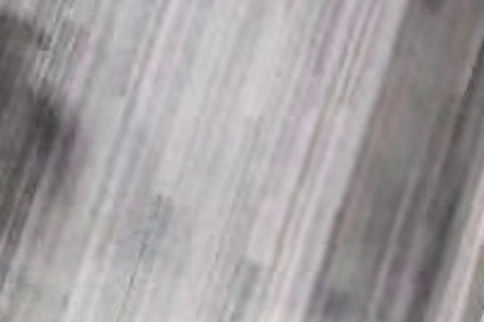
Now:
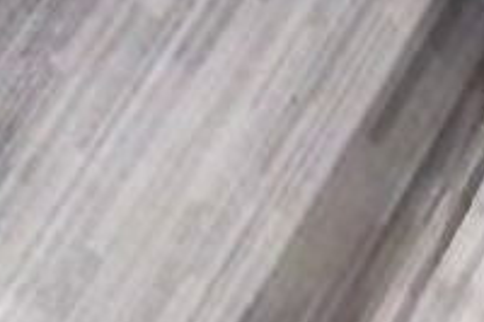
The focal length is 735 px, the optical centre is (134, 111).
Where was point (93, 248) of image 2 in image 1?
[159, 191]
